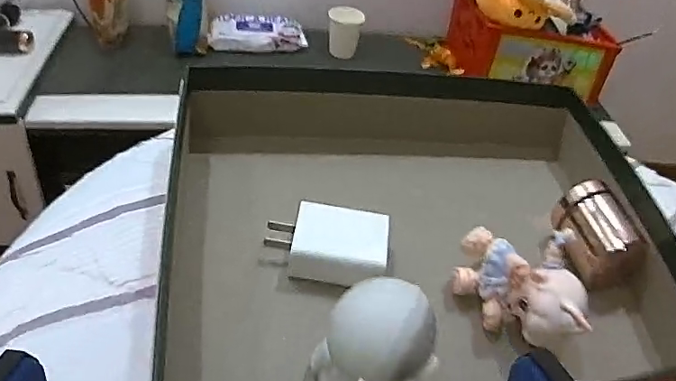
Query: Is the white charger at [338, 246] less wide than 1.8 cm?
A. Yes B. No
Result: B. No
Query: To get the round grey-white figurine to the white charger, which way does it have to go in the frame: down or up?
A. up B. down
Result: A. up
